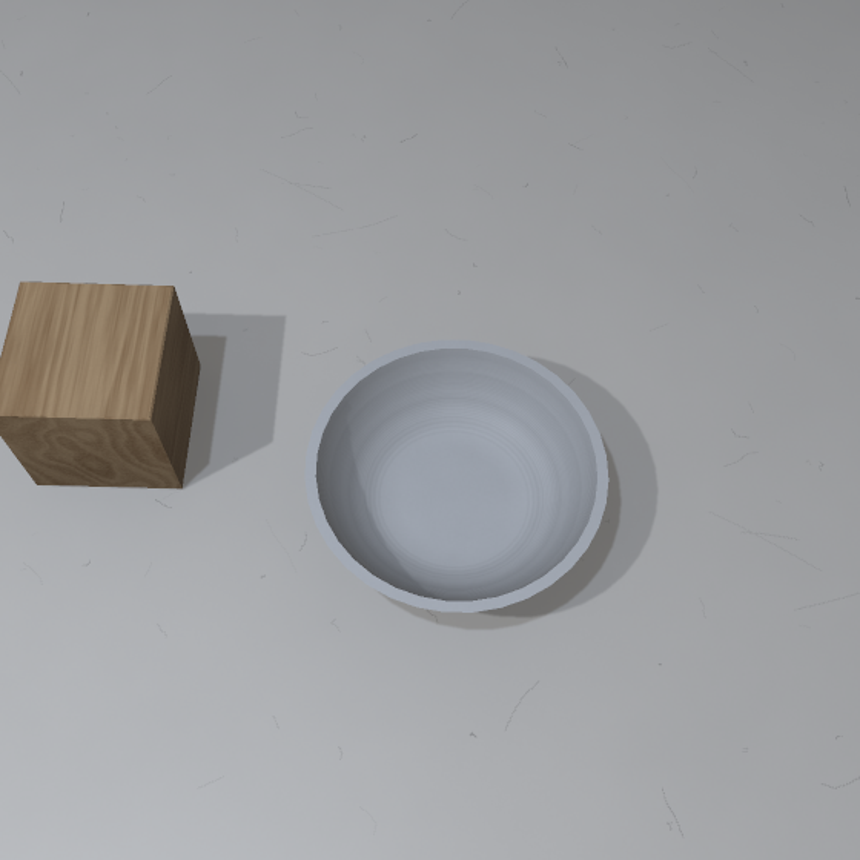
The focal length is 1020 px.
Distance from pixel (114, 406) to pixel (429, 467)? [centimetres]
9.0
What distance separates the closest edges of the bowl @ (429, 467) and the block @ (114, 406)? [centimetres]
3.8
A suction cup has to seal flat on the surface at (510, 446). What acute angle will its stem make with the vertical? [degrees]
23
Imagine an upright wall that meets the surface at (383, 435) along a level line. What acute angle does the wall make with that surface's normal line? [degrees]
41
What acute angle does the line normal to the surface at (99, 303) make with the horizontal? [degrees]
90
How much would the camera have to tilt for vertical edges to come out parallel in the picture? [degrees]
62
